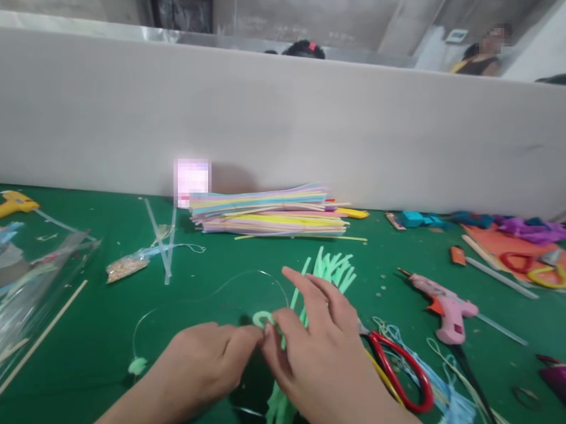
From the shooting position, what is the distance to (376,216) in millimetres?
648

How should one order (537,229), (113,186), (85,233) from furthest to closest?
(537,229)
(113,186)
(85,233)

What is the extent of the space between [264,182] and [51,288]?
0.443 m

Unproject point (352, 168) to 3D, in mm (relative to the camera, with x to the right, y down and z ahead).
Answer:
(153, -133, 535)

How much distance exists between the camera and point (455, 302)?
416 millimetres

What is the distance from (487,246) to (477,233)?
0.065 meters

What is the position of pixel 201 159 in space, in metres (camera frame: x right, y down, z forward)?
(-0.178, -0.153, 0.472)

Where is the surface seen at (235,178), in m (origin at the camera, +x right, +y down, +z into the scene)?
(-0.109, -0.103, 0.506)

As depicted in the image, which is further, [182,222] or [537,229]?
[537,229]

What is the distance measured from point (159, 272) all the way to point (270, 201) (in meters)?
0.278

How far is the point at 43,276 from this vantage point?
32.5 cm

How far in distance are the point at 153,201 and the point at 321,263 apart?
1.420 ft

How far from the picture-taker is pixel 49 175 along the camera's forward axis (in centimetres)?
49.5

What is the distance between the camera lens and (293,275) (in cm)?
25.9

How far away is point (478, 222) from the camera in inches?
25.82

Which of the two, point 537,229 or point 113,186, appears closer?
point 113,186

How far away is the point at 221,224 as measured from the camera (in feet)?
1.527

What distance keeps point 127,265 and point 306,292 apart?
30.3 cm

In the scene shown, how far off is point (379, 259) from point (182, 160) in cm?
49.9

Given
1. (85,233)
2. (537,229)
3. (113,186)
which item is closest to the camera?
(85,233)

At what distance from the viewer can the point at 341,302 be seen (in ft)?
0.788

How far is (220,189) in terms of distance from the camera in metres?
0.524
